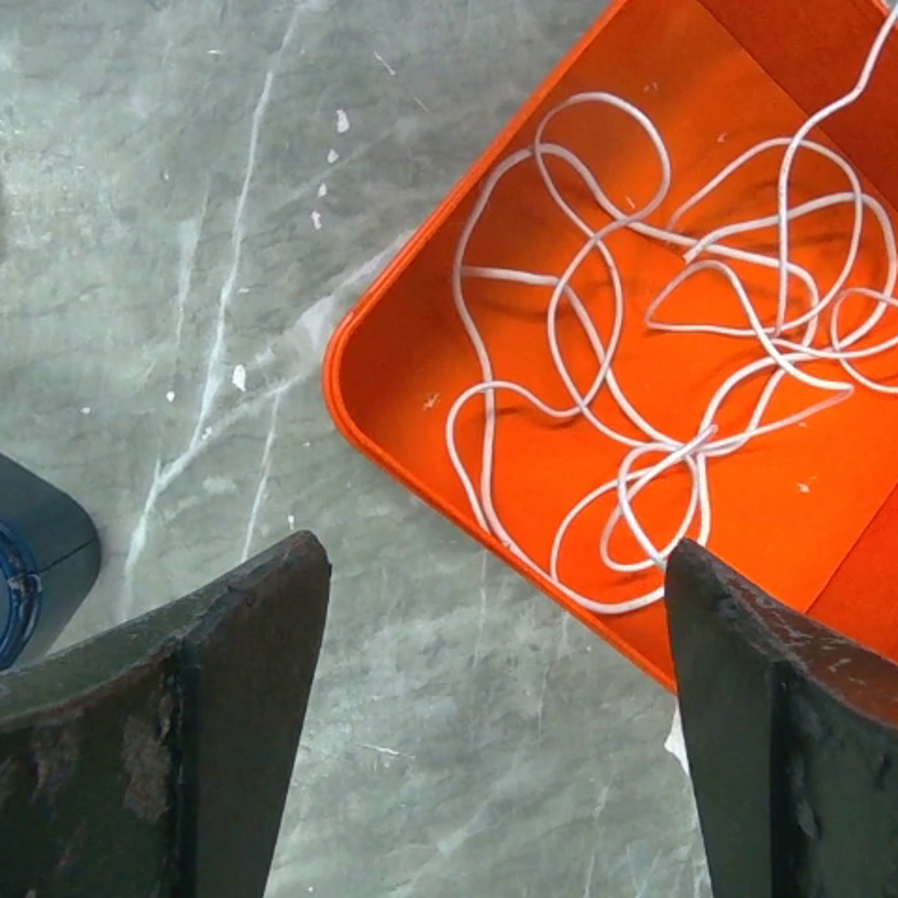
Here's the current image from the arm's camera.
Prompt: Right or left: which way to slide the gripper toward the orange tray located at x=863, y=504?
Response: Right.

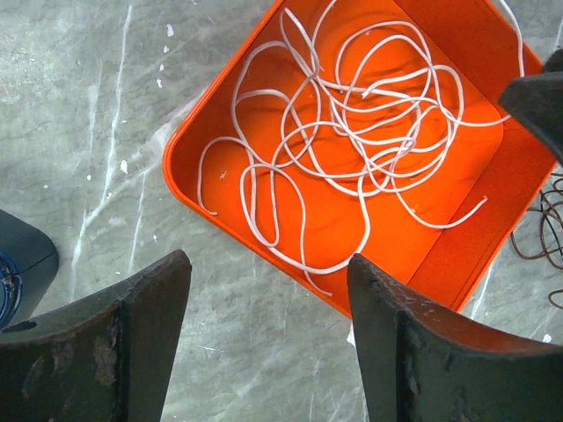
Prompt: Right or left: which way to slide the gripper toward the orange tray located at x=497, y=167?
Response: Right.

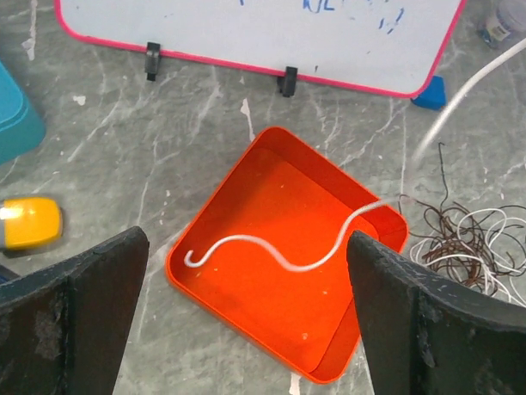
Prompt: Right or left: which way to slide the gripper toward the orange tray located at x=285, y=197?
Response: Right.

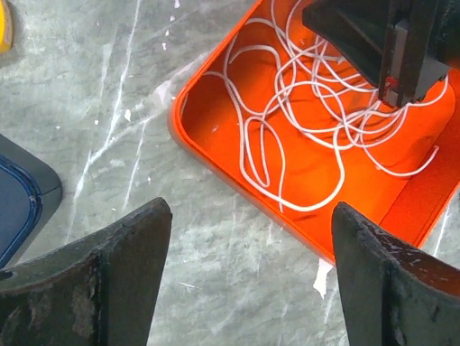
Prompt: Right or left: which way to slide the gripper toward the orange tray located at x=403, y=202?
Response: Right.

